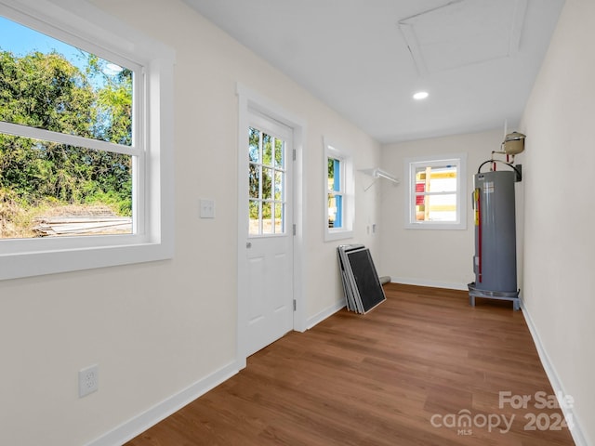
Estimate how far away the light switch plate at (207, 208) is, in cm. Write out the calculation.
Edge pixels: (206, 198), (206, 218)
Physical size: about 13.2 cm
Size in pixels = 218 - 198 = 20 px
Focal length: about 320 px
Distance = focal length * physical size / size in pixels = 320 * 13.2 / 20 = 211.2 cm
